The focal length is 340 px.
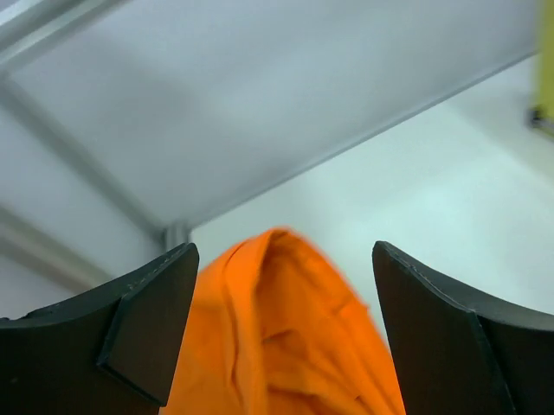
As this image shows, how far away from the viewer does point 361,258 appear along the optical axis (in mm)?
576

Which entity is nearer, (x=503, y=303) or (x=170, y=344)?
(x=503, y=303)

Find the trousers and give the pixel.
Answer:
(277, 346)

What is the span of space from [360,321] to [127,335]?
0.234m

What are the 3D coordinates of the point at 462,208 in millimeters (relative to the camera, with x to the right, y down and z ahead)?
(303, 1, 561)

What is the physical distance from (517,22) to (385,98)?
322mm

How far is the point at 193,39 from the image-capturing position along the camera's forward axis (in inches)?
21.83

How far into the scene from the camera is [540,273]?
453mm

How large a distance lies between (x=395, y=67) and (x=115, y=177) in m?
0.623

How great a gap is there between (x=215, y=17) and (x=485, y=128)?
53.6cm

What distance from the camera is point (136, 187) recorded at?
0.708 metres

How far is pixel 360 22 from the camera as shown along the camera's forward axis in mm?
630

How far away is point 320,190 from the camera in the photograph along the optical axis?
72.0 centimetres

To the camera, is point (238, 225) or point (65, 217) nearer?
point (65, 217)

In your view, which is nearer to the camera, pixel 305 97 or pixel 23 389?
pixel 23 389

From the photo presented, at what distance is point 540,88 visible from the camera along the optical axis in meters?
0.530

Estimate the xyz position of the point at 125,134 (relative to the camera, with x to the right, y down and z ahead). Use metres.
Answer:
(-0.291, -0.138, 0.629)

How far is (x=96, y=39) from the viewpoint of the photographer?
51.0cm
